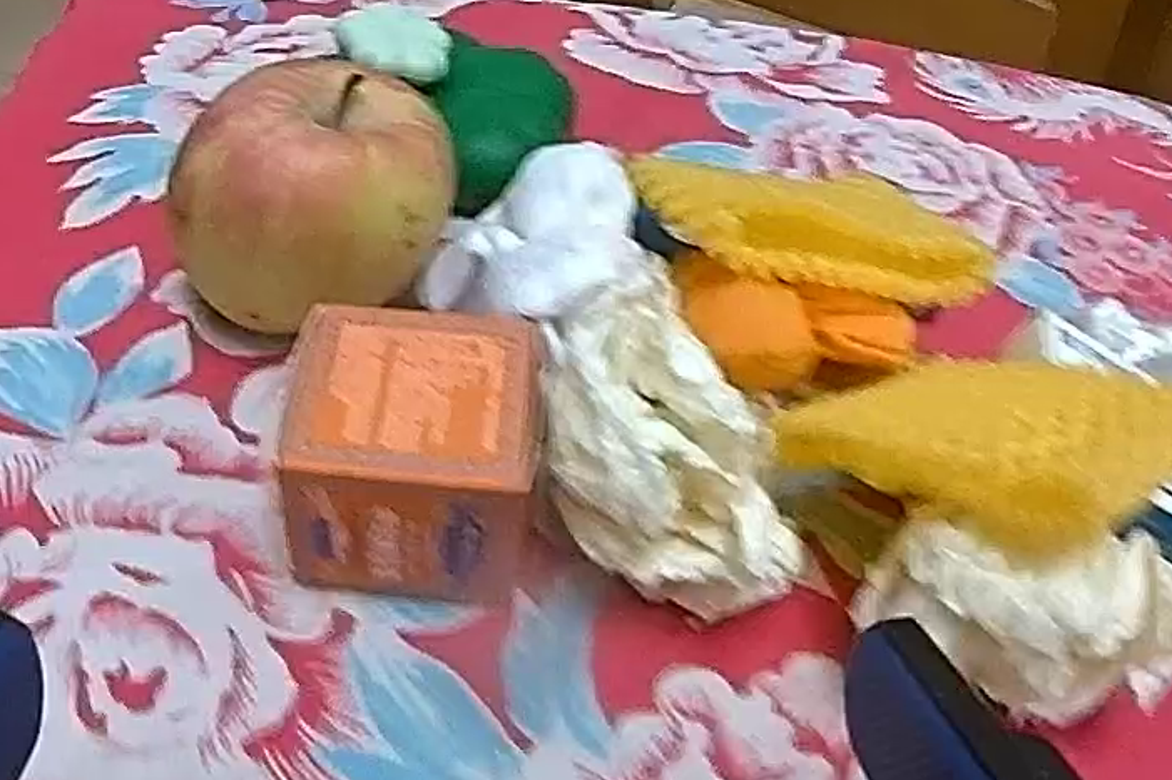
- To reach the yellow cloth at pixel (1032, 455), does the apple need to go left or right, judging by the image?
- Right.
- Is the orange box at pixel (410, 416) less wide than 0.11 m? (yes/no)
- Yes.
- Compared to the orange box at pixel (410, 416), is the yellow cloth at pixel (1032, 455) more to the left or to the right in this photo?
- Right.
- The apple remains still. In the picture, must the yellow cloth at pixel (1032, 455) travel down or up to get to it?
- Up.
- Toward the apple in the image: is the orange box at pixel (410, 416) moved up or down?
- Up.
